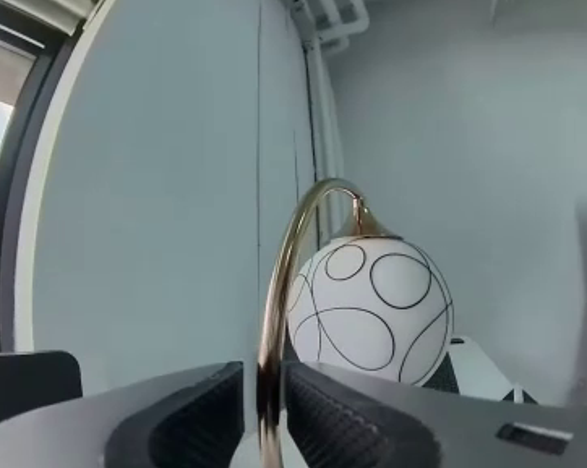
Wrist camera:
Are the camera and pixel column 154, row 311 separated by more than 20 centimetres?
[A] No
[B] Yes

B

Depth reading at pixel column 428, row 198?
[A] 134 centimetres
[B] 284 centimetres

A

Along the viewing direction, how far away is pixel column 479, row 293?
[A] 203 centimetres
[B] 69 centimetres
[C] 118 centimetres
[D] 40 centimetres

C

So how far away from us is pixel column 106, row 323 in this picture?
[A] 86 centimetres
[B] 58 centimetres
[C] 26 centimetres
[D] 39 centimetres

C

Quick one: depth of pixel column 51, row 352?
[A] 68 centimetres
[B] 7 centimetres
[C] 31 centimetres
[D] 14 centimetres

D

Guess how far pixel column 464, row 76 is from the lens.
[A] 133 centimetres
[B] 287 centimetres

A

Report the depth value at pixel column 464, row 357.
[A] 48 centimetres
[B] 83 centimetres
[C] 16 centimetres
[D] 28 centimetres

B

